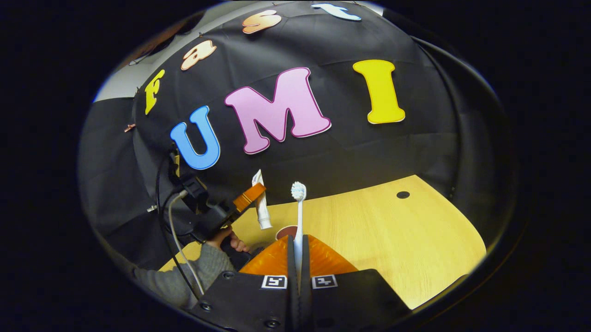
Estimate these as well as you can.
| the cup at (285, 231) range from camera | 40.7 cm |
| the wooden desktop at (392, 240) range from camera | 31.1 cm |
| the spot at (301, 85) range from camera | 48.0 cm |
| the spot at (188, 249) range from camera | 47.0 cm |
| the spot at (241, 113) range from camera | 55.2 cm |
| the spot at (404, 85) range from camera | 38.8 cm |
